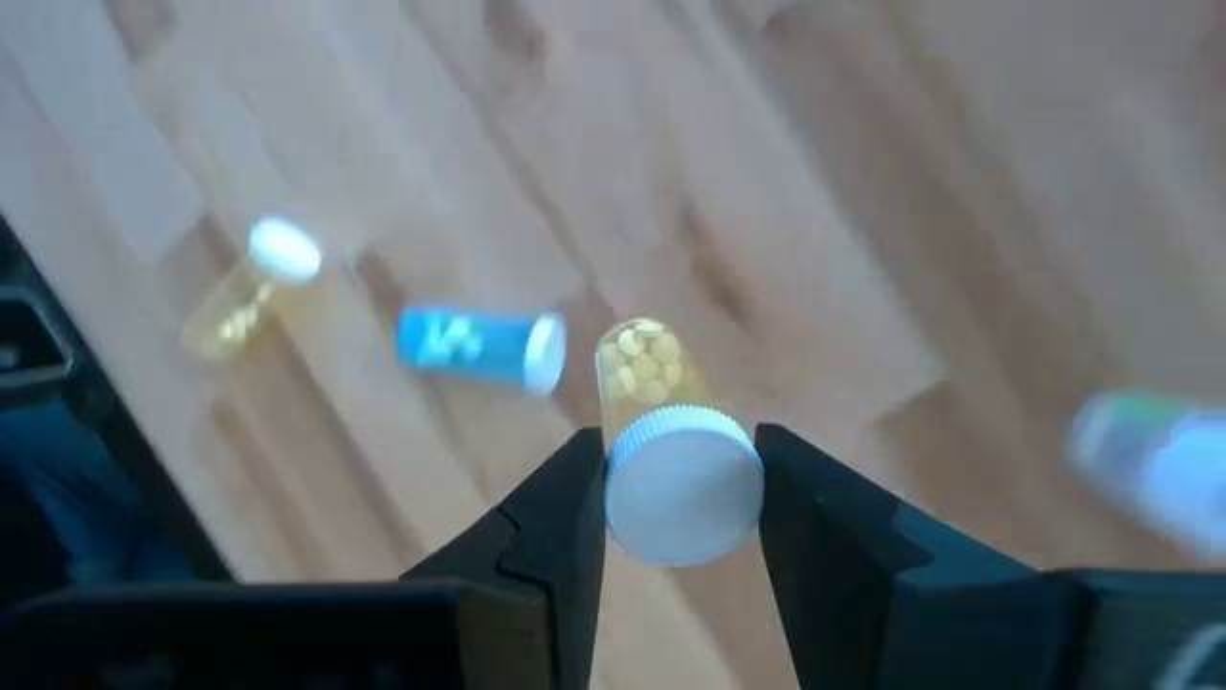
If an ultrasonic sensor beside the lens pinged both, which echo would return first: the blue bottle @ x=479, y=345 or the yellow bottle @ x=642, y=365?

the yellow bottle

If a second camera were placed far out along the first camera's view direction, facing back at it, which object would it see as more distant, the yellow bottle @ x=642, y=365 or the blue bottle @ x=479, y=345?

the yellow bottle

